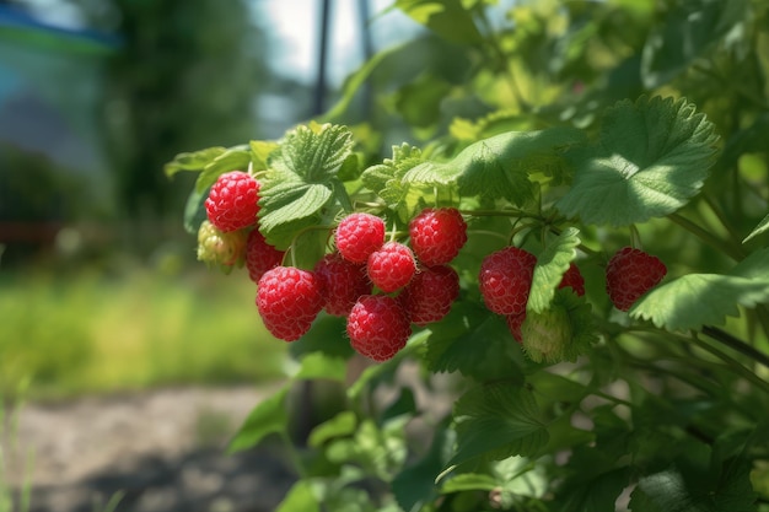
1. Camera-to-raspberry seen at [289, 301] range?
That's 41.3 centimetres.
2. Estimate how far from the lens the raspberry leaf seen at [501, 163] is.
40.1 centimetres.
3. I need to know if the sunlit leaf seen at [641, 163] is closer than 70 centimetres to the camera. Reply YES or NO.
YES
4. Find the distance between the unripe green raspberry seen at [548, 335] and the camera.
The unripe green raspberry seen at [548, 335] sits about 38.6 centimetres away.
